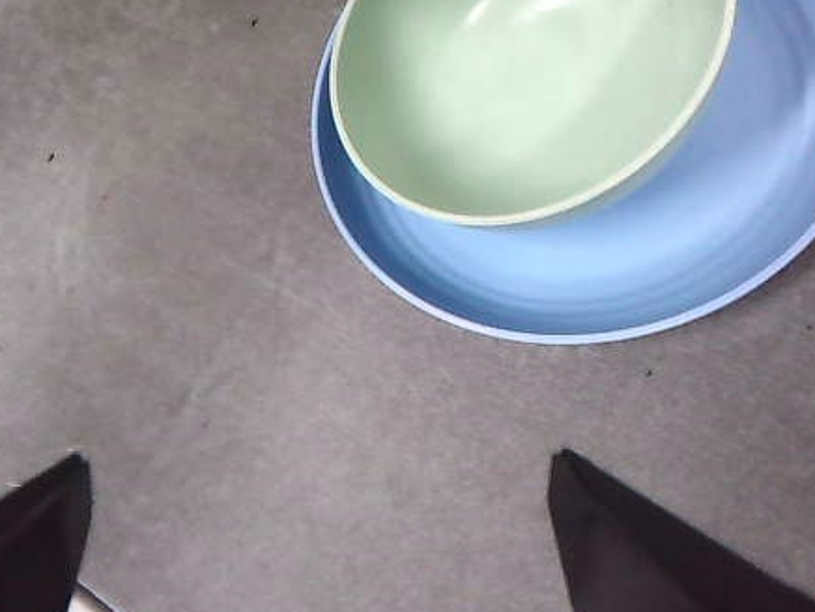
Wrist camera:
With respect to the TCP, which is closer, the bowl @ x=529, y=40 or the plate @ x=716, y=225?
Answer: plate
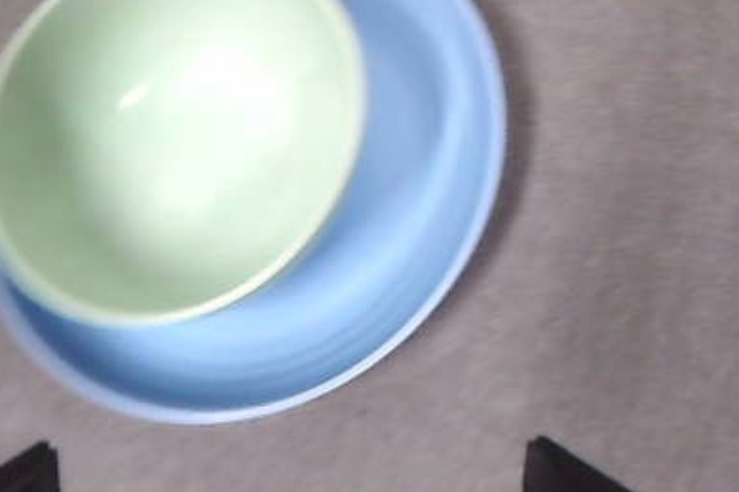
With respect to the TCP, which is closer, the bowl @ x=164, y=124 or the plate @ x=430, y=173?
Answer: plate
